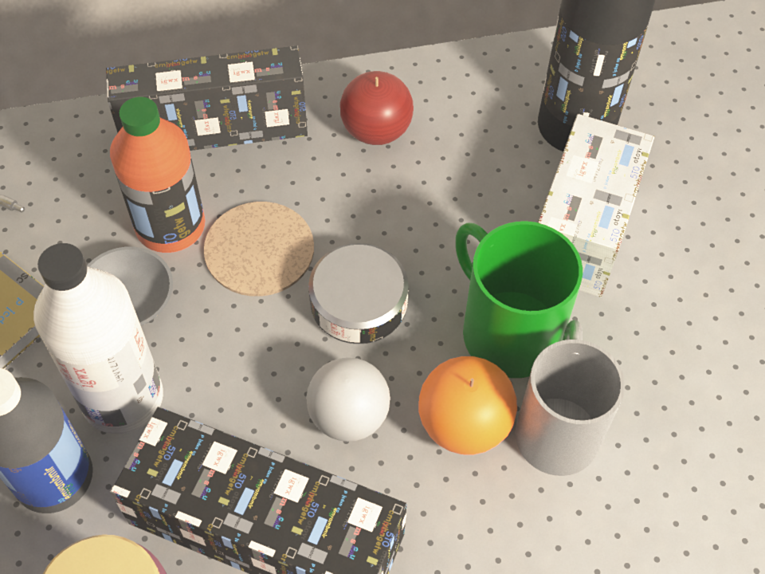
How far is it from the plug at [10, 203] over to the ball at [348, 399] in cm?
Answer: 38.5 cm
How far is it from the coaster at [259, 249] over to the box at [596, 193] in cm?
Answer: 30.0 cm
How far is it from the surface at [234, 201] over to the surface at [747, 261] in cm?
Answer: 46.9 cm
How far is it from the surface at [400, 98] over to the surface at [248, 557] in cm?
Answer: 44.0 cm
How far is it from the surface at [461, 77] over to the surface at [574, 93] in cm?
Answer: 15.3 cm
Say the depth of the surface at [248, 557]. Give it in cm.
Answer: 80.0 cm
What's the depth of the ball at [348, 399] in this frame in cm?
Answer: 84.7 cm
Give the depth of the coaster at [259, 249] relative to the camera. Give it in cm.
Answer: 98.7 cm
